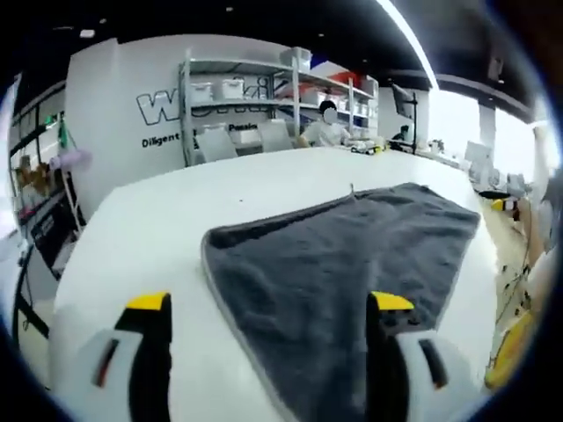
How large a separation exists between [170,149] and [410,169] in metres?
2.616

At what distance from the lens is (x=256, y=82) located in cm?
244.8

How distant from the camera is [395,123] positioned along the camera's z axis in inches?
175.34

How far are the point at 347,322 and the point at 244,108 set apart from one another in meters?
2.981

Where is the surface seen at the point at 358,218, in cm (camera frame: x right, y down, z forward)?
(16.0, 1.5, 33.8)

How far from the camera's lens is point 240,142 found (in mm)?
2202

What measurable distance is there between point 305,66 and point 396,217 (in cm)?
296.2

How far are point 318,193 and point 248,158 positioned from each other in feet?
1.997

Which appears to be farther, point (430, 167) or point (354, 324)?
point (430, 167)

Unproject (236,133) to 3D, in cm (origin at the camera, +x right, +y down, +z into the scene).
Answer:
(-53.5, -102.2, 224.4)

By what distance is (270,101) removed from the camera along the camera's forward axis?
2.128m

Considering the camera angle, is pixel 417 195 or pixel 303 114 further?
pixel 303 114

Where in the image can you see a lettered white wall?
[123, 97]

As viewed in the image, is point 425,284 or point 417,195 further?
point 417,195

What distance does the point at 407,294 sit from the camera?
0.558ft

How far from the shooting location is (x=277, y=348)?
13.6 cm

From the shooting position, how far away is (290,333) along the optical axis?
0.490ft

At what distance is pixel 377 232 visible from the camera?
0.281m
